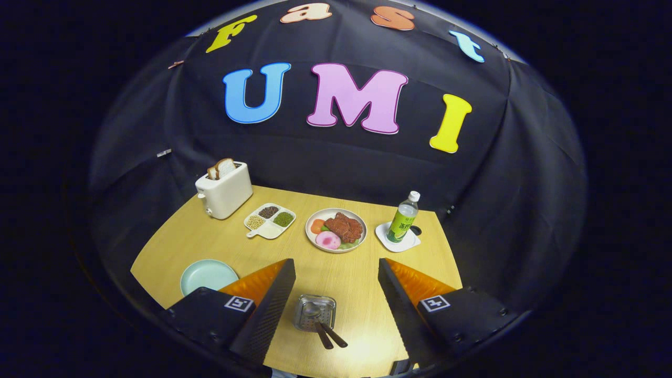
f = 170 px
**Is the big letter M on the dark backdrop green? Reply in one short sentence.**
No, the big letter M is pinkish purple.

**What's the distance to the toaster at (224, 190) from the camera position? (in inches)**
20.1

**What depth does the camera see the pale plate at (207, 276) at? (in inches)**
12.8

**Hey, which is nearer the camera, the bottle at (403, 218) or the spot at (434, 304)?**
spot at (434, 304)

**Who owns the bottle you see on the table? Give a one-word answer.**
Unknown

**Length of the straight line joining the wooden table at (220, 246) and the pale plate at (207, 276)? (in inches)**
5.6

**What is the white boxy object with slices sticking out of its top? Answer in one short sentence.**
It is a toaster with bread in it.

